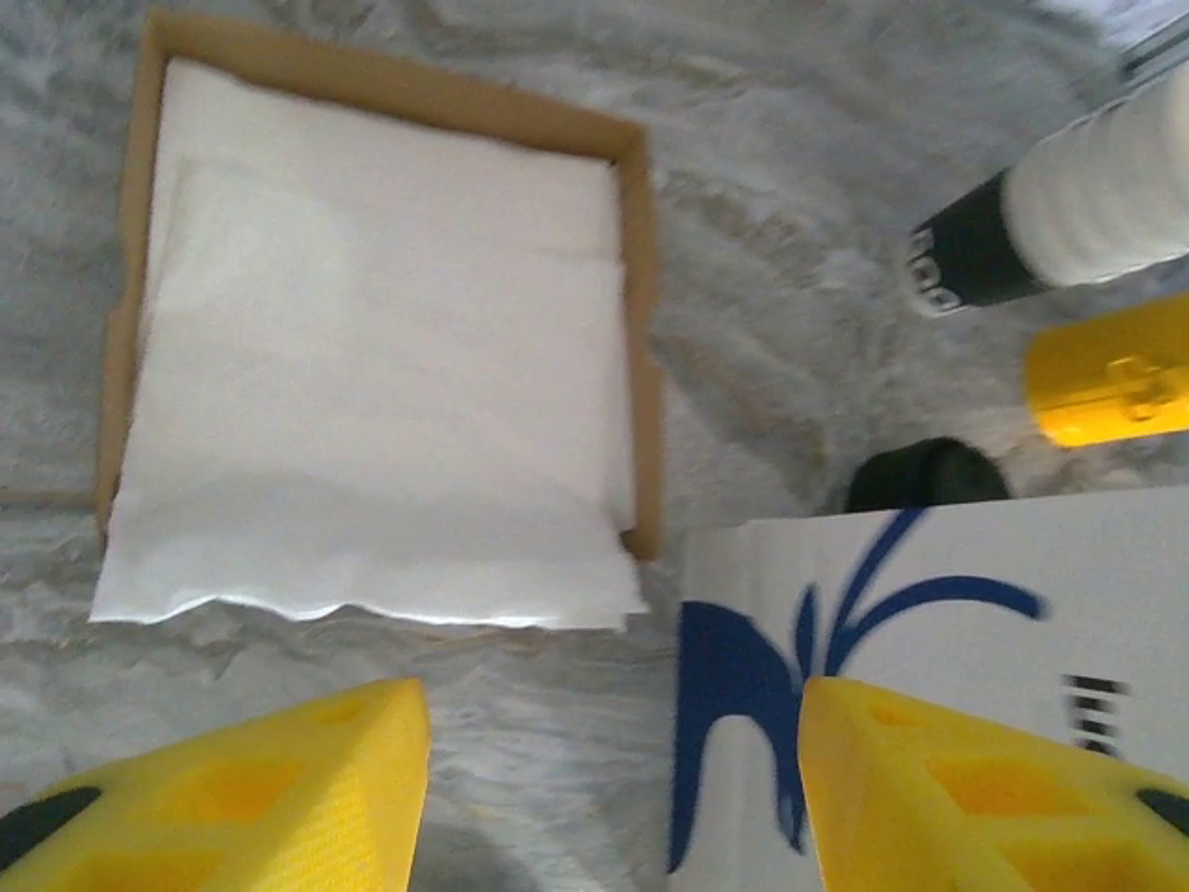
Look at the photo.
[request] At what distance from the camera does the white napkin at (374, 391) appear (cm)?
[reply] That's 31.7 centimetres.
[request] how wide would u say the white napkin at (374, 391) is
[cm]
[reply] Just about 19.7 centimetres.
